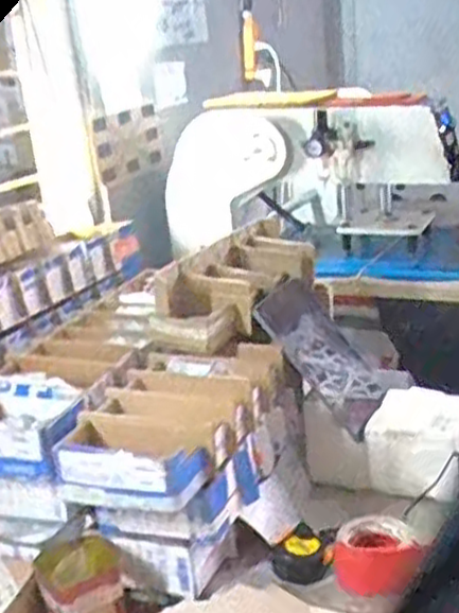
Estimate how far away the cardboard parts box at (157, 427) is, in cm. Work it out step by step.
Opposite edges: (56, 463), (276, 413)
Actual span ≈ 29.7 cm
Span in pixels = √((276 − 56)² + (463 − 413)²) = 226 px
Focal length ≈ 790 px
Depth = focal length × actual span / span in pixels = 790 × 29.7 / 226 = 103.8 cm
